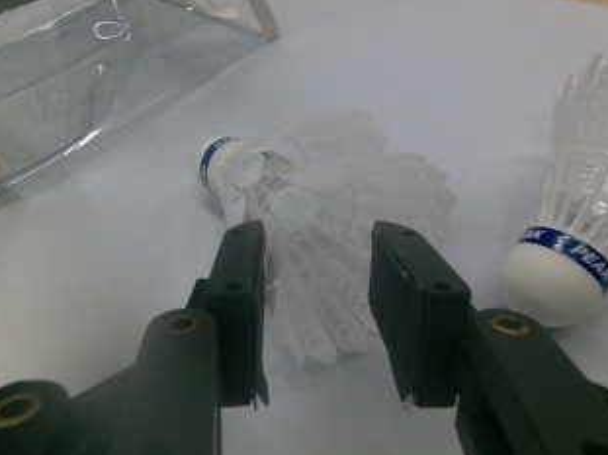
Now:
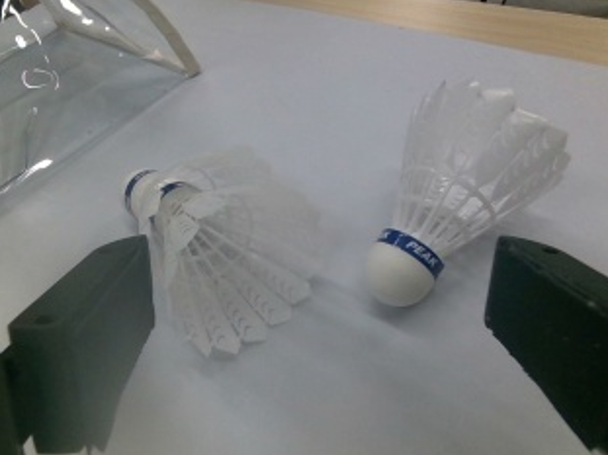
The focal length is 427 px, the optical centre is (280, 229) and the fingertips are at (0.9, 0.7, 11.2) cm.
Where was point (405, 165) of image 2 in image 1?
[561, 146]
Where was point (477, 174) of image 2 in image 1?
out of view
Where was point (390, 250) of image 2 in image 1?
[545, 255]
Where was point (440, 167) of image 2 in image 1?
out of view
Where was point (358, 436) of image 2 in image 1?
out of view
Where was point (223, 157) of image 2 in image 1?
[331, 123]
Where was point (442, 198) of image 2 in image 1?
out of view
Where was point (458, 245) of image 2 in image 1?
out of view
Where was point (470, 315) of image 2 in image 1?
out of view
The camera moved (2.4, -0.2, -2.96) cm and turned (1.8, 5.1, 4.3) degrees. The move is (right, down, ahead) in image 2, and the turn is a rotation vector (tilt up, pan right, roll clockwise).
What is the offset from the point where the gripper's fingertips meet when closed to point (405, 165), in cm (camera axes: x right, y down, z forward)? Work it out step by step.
Same point in image 1: (561, 146)
Lens distortion: small
With the camera's turn undone = (561, 146) rotated by (-1.8, -5.1, -4.3) degrees = (502, 145)
Disparity in x = 502 - 405 = 97 px
Pixels from centre = 502 - 280 = 222 px
Depth = (focal length * move right - pixels from centre * move ahead) / disparity = (427 * 2.4 - 222 * (-2.96)) / 97 = (1024.8 - (-657.12)) / 97 = 1681.92 / 97 = 17.3 cm
Right of the camera = (x - centre x) * depth / focal length = (405 - 280) * 17.3 / 427 = 5.1 cm
Down from the camera = (y - centre y) * depth / focal length = (165 - 229) * 17.3 / 427 = -2.6 cm
Offset = (right, down, depth) - fingertips = (5.1, -2.6, 17.3) - (0.9, 0.7, 11.2) = (4.2, -3.3, 6.1) cm
Between the fingers? no
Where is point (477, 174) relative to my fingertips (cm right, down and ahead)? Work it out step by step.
Same point in image 1: out of view, so can't triangulate
Depth by eye: about 14.6 cm
Right of the camera = (x - centre x) * depth / focal length = (477 - 280) * 14.6 / 427 = 6.7 cm
Down from the camera = (y - centre y) * depth / focal length = (174 - 229) * 14.6 / 427 = -1.9 cm
Offset = (right, down, depth) - fingertips = (6.7, -1.9, 14.6) - (0.9, 0.7, 11.2) = (5.8, -2.6, 3.4) cm
Between the fingers? no
